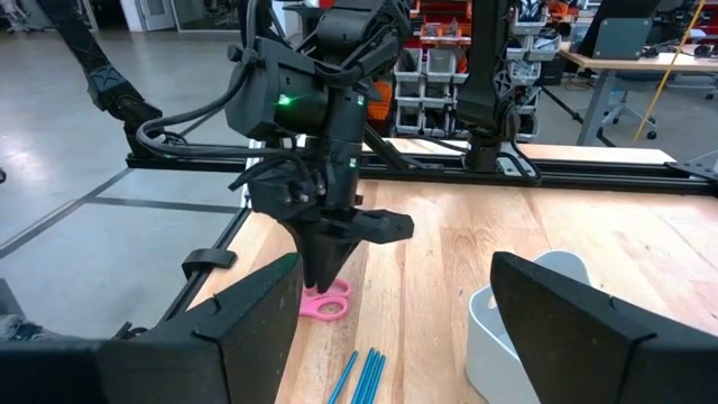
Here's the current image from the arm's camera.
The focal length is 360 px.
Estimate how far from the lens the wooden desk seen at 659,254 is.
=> I'd estimate 0.455 metres.
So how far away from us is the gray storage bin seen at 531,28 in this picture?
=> Roughly 1.842 metres from the viewpoint.
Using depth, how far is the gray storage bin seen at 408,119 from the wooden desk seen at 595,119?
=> Looks like 1.212 metres.
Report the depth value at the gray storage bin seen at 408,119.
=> Estimated at 2.263 metres.
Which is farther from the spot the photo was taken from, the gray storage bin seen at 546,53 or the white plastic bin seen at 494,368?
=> The gray storage bin is farther.
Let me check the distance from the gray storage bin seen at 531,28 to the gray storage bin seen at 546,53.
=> About 0.153 metres, straight-line.
